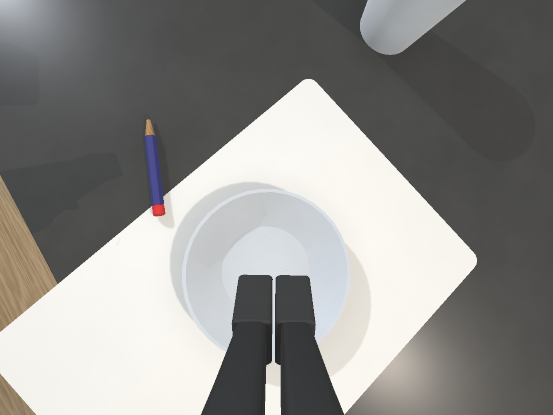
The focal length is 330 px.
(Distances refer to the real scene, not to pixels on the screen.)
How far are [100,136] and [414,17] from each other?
29.8 centimetres

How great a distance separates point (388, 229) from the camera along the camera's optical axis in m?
0.322

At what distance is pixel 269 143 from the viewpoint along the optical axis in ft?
1.036

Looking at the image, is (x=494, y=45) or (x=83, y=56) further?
(x=494, y=45)

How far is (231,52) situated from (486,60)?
0.281m

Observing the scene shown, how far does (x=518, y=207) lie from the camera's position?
0.346 m

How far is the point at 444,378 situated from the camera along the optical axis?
312mm

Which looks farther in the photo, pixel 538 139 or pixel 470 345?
pixel 538 139

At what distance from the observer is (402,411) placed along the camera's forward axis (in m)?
0.303

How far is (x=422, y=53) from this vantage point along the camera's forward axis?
0.353 meters

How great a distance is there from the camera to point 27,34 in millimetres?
297

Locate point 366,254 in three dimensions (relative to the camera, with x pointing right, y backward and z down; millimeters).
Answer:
(86, -316, 45)

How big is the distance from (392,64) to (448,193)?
148 mm

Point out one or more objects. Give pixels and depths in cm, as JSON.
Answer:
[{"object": "cup", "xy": [413, 5], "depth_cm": 26.6}, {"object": "pencil", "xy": [154, 170], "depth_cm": 28.8}, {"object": "plate", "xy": [263, 248], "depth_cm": 29.9}]

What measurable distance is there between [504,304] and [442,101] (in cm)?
21.7

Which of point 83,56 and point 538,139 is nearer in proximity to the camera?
point 83,56

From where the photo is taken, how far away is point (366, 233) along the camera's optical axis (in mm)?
318

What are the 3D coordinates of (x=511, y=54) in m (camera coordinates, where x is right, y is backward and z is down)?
(0.264, -0.368, -0.173)
